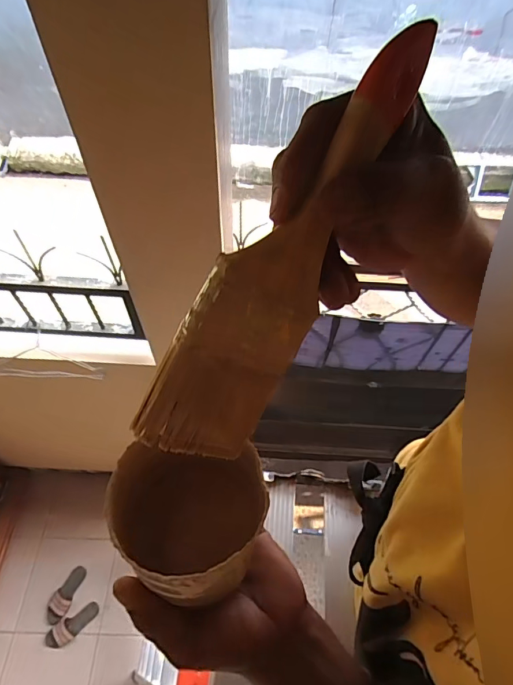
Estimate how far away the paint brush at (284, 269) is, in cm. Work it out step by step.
Edge pixels: (413, 24), (176, 453)
Actual span across the view ~ 20.8 cm
Span in pixels = sqrt((413 - 176)**2 + (453 - 24)**2) = 490 px
Focal length ~ 420 px
Depth = focal length * actual span / span in pixels = 420 * 20.8 / 490 = 17.8 cm
